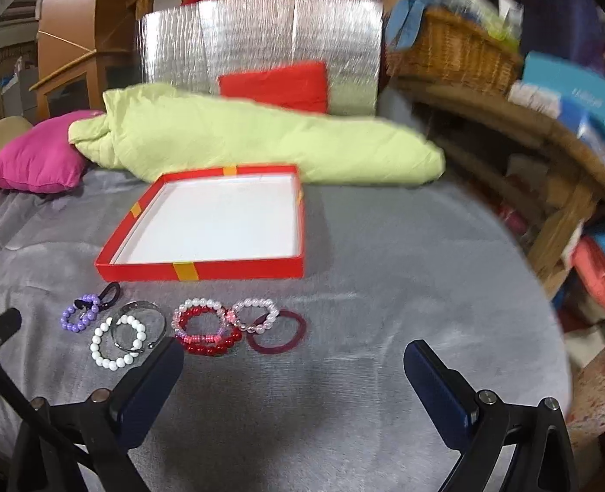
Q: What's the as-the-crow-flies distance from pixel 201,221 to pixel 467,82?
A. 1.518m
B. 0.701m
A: B
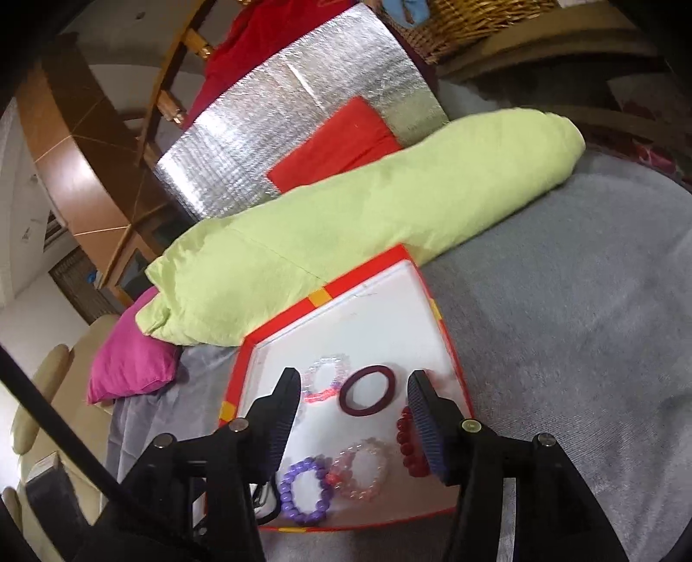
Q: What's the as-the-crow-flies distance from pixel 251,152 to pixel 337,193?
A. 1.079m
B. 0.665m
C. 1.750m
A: B
